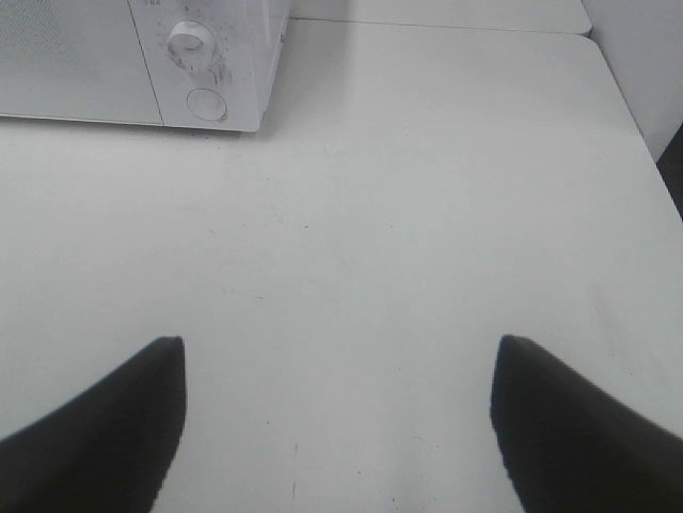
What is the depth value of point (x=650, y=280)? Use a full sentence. From where the picture was taken, point (x=650, y=280) is about 0.445 m away.
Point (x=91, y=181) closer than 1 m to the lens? yes
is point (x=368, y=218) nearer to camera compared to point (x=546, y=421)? no
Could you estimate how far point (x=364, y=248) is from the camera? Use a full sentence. Point (x=364, y=248) is at a depth of 0.453 m.
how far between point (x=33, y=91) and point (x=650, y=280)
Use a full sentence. The distance of point (x=33, y=91) from point (x=650, y=280) is about 0.567 m.
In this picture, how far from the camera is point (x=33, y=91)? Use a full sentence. Point (x=33, y=91) has a depth from the camera of 0.496 m.
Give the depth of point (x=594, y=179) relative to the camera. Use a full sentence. The distance between the camera and point (x=594, y=179) comes out to 0.519 m.
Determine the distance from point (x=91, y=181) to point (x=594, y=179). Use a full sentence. The distance from point (x=91, y=181) to point (x=594, y=179) is 0.475 m.
